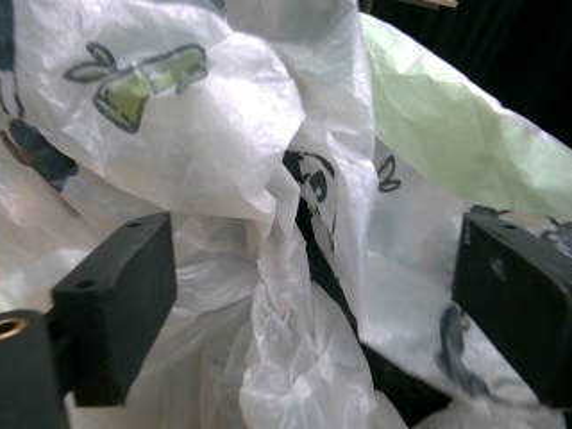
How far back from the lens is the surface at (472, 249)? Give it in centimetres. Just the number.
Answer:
9.3
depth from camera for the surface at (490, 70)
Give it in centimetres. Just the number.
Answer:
127.9
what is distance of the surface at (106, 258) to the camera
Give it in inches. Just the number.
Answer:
2.9
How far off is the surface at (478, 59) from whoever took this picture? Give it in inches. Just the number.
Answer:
52.6
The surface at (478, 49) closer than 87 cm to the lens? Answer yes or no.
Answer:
No.
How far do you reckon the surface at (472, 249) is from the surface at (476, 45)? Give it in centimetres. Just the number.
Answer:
153.5
